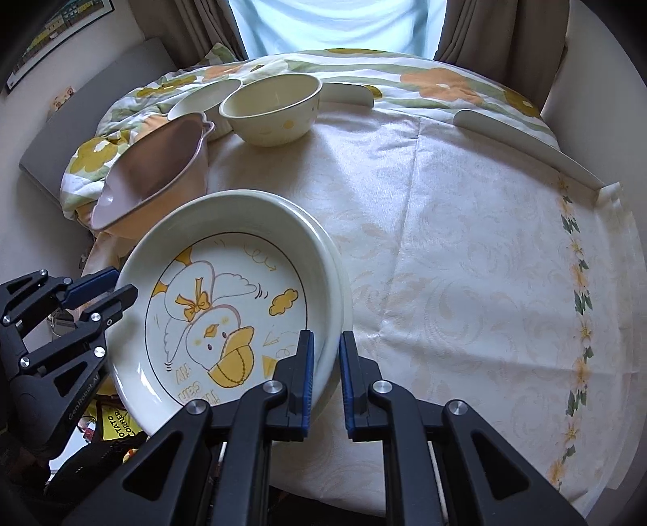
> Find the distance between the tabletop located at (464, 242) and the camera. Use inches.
~7 inches.
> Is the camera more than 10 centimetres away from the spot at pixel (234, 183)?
Yes.
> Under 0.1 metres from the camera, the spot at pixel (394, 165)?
No.
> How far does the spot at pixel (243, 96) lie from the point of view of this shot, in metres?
~0.23 metres.
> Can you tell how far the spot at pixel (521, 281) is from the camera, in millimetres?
~165 millimetres.
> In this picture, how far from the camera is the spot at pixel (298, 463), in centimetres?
~13 centimetres.
